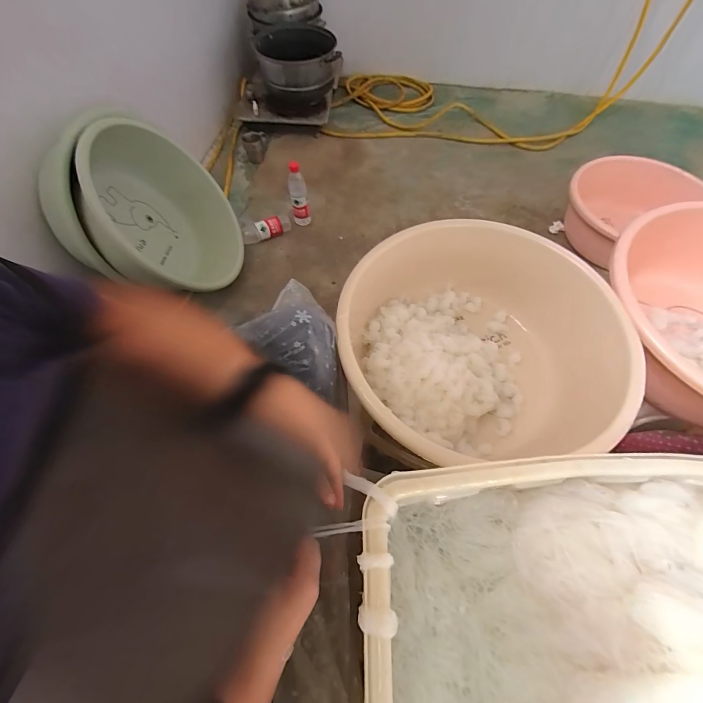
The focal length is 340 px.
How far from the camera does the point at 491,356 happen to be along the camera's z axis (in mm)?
669

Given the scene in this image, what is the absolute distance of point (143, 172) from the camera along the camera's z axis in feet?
3.23

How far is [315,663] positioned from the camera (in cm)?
47.1

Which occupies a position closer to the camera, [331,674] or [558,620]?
[558,620]

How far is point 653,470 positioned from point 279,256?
1.11 m

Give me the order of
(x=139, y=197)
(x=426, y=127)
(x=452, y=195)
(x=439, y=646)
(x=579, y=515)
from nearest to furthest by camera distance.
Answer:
(x=439, y=646), (x=579, y=515), (x=139, y=197), (x=452, y=195), (x=426, y=127)

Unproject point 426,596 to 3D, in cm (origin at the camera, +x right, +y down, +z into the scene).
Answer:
(9.0, 29.4, 41.4)

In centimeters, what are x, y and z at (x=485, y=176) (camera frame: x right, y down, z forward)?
(52.4, -68.4, 134.4)

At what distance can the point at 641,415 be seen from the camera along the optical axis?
726 mm

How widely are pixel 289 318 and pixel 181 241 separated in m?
0.81

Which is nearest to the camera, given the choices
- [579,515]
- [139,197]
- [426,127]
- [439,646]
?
[439,646]

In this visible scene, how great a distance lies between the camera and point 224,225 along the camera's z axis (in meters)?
1.12

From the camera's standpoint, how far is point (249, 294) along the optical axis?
1.16 m

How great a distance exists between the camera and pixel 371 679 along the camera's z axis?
1.168 ft

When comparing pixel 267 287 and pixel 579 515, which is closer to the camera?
pixel 579 515

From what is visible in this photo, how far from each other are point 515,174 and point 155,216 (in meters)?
1.28

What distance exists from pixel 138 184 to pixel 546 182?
4.501 feet

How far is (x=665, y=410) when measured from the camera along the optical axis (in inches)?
24.51

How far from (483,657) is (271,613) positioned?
25.5 cm

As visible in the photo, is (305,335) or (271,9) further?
(271,9)

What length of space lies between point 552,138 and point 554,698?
183.4 cm

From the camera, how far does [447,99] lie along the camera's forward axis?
5.751ft

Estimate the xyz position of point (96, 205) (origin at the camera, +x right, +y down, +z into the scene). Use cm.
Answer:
(-56.2, -32.2, 75.9)
